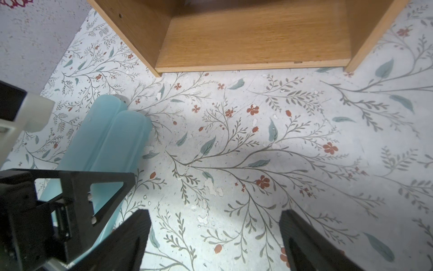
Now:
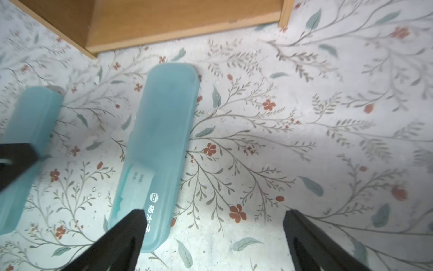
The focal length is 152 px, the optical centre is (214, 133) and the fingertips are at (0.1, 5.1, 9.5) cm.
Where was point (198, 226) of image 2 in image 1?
[244, 259]
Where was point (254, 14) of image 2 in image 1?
[321, 58]
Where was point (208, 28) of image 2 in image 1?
[271, 65]
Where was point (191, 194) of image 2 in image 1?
[240, 224]
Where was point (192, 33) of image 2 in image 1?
[254, 67]
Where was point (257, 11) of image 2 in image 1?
[325, 55]
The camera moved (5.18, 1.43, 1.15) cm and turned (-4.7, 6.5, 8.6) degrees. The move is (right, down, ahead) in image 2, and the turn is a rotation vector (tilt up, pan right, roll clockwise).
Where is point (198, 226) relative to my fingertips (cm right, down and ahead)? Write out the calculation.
In image 1: (244, 259)
Lens distortion: small
With the camera's turn undone = (244, 259) rotated by (4.7, -6.5, -8.6) degrees = (241, 233)
Disparity in x = 241 - 198 = 43 px
Pixels from centre = 241 - 214 = 27 px
Depth = (focal length · move right - pixels from centre · move ahead) / disparity = (152 · 5.18 - 27 · 1.15) / 43 = (787.36 - 31.05) / 43 = 756.31 / 43 = 17.6 cm
Right of the camera ≈ -1.9 cm
Down from the camera ≈ 10.0 cm
From the fingertips = (right, down, depth) - fingertips = (-1.9, 10.0, 17.6) - (0.1, 5.1, 9.5) = (-2.0, 4.9, 8.1) cm
If I closed now, would that point be between the fingertips? no
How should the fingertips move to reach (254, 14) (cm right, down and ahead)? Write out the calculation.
In image 1: (321, 58)
Lens distortion: small
With the camera's turn undone = (321, 58) rotated by (4.7, -6.5, -8.6) degrees = (289, 34)
Disparity in x = 289 - 254 = 35 px
Pixels from centre = 289 - 214 = 75 px
Depth = (focal length · move right - pixels from centre · move ahead) / disparity = (152 · 5.18 - 75 · 1.15) / 35 = (787.36 - 86.25) / 35 = 701.11 / 35 = 20.0 cm
Right of the camera ≈ 5.3 cm
Down from the camera ≈ -14.6 cm
From the fingertips = (right, down, depth) - fingertips = (5.3, -14.6, 20.0) - (0.1, 5.1, 9.5) = (5.2, -19.7, 10.5) cm
If I closed now, would that point be between the fingertips? no
